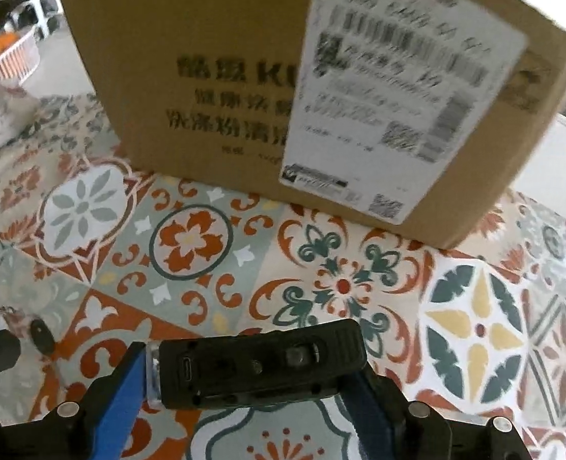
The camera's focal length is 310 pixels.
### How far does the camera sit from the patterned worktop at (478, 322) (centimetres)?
16 centimetres.

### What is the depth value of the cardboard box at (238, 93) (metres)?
0.14 metres.

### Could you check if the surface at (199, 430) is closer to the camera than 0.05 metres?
No.

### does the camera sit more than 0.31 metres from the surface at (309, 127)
No.

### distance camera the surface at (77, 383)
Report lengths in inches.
5 inches.

